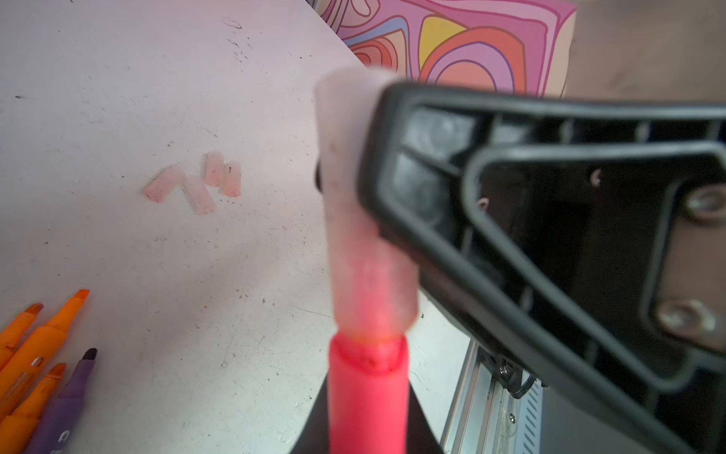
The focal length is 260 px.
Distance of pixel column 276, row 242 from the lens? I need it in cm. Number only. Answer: 28.1
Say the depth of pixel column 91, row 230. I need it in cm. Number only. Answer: 20.5
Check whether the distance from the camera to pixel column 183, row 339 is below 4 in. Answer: nope
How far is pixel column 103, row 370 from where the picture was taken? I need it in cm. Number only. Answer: 17.4
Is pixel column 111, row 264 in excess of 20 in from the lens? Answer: nope
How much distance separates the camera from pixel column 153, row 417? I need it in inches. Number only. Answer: 6.9
